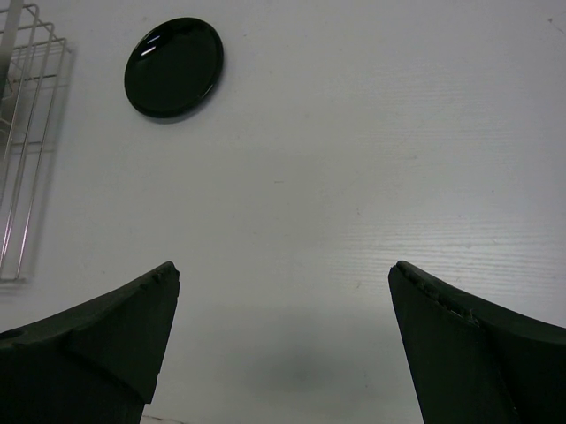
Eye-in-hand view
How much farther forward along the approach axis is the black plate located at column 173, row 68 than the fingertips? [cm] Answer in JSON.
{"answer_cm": 38.5}
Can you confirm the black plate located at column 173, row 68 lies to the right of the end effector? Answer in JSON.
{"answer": false}
